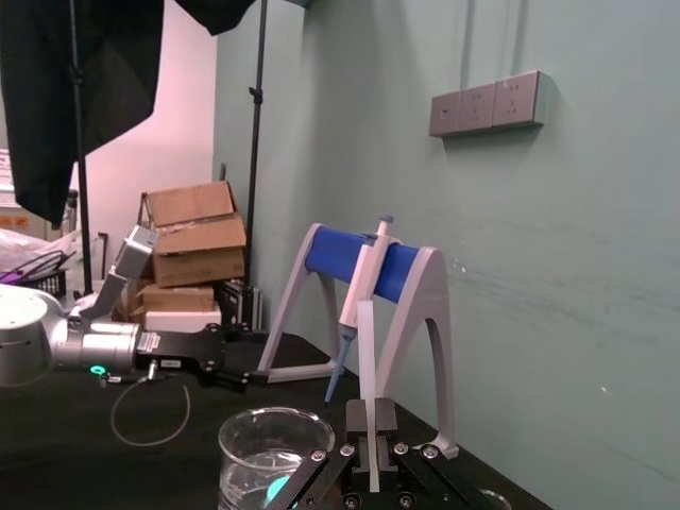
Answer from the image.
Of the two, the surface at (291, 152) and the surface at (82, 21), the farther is the surface at (291, 152).
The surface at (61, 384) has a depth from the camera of 0.629 m.
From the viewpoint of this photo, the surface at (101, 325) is 0.456 m away.
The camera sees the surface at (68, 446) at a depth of 0.482 m.
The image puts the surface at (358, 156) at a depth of 1.222 m.
